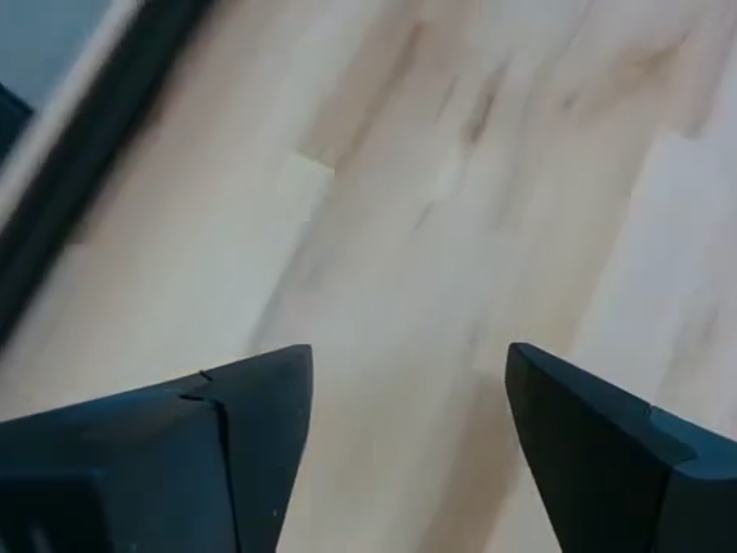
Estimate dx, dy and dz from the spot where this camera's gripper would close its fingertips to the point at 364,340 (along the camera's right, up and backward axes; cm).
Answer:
(-1.1, -0.9, -11.5)

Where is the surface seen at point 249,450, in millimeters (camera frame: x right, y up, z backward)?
(-17, -24, -69)

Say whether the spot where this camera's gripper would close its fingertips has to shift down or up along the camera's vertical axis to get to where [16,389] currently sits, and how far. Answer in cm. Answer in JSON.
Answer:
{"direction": "down", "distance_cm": 3.0}

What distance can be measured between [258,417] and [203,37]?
0.765 feet

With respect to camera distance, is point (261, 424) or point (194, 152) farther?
point (194, 152)

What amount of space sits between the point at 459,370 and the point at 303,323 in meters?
0.073

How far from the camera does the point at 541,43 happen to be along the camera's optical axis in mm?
253

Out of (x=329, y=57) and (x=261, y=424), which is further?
(x=329, y=57)

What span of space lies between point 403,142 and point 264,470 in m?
0.194

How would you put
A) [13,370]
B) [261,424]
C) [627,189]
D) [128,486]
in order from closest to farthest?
[128,486] → [261,424] → [13,370] → [627,189]

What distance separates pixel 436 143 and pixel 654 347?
0.454 feet

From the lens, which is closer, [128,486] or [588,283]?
[128,486]

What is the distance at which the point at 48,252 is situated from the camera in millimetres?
221

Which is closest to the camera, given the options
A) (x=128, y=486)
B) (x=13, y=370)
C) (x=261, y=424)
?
(x=128, y=486)

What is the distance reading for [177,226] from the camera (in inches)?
9.09

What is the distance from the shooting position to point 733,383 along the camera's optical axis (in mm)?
225

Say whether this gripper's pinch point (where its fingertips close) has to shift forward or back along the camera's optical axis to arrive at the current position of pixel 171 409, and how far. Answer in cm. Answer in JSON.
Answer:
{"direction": "back", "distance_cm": 4.9}

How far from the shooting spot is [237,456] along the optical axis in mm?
65

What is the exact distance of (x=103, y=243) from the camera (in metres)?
0.228

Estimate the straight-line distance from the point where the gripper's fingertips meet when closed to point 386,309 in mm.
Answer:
118

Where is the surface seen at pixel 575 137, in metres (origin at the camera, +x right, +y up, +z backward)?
(0.101, 0.068, -0.244)

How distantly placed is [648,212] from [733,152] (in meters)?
0.055

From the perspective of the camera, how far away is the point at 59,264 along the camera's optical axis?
226 millimetres

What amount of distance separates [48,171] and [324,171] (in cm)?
12.4

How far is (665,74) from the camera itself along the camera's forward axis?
252mm

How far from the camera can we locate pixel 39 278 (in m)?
0.222

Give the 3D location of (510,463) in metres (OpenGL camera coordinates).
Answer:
(0.062, -0.082, -0.216)
